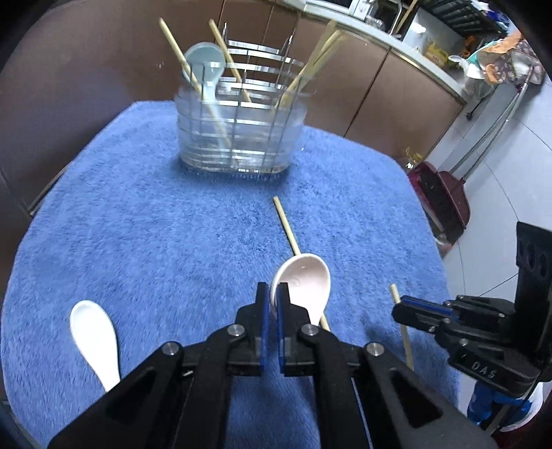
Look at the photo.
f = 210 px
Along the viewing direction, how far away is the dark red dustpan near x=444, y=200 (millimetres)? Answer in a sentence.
Along the camera's viewing axis, the dark red dustpan near x=444, y=200 is 637 millimetres out.
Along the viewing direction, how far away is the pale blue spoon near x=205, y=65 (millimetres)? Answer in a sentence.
Along the camera's viewing axis, the pale blue spoon near x=205, y=65 is 147 millimetres out.
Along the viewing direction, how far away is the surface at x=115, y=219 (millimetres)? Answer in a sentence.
Along the camera's viewing axis, the surface at x=115, y=219 is 178 millimetres out.
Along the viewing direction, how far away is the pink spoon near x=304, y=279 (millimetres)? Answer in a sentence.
Along the camera's viewing axis, the pink spoon near x=304, y=279 is 137 millimetres out.
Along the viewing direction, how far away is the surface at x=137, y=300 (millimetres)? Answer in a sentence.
Along the camera's viewing axis, the surface at x=137, y=300 is 147 millimetres out.
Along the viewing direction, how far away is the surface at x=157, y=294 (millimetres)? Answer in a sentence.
Along the camera's viewing axis, the surface at x=157, y=294 is 155 millimetres out.
